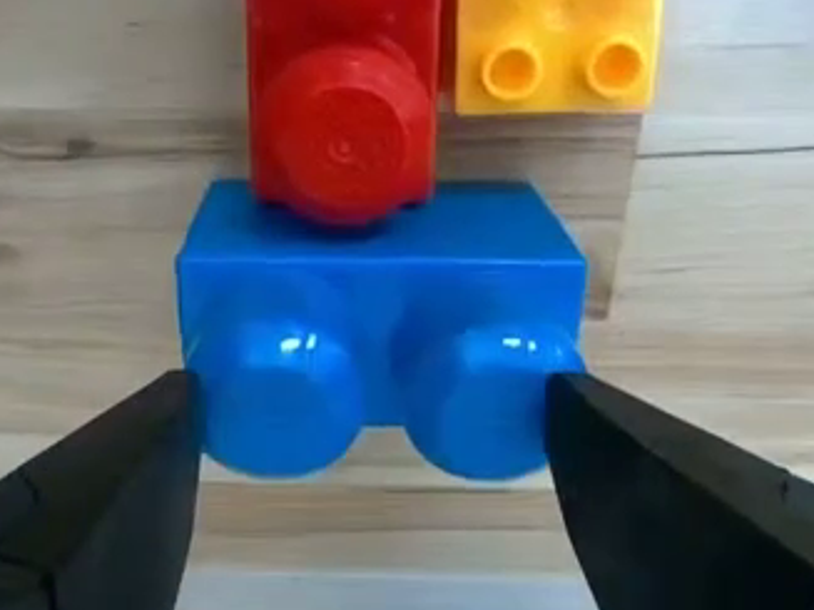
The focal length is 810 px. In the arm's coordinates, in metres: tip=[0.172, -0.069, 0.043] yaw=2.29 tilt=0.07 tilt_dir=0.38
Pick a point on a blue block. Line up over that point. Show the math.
Blue block: pixel (397, 324)
Where the gripper would land: (383, 385)
Offset right in the image ≈ 0.003 m
Offset up in the image ≈ 0.007 m
Image right, in the arm's axes = (cos(yaw), sin(yaw)) = (cos(2.29), sin(2.29)) = (-0.659, 0.752)
Image up, in the arm's axes = (-sin(yaw), cos(yaw)) = (-0.752, -0.659)
Move = offset right × image right + offset up × image up = 0.003 × (-0.659, 0.752) + 0.007 × (-0.752, -0.659) = (-0.007, -0.002) m
Target = tip + move = (0.172, -0.069) + (-0.007, -0.002) = (0.165, -0.071) m
Distance to move = √((-0.007)² + (-0.002)²) = 0.007 m
Lined up to begin with (within 0.02 m)? 0.007 < 0.02, so yes
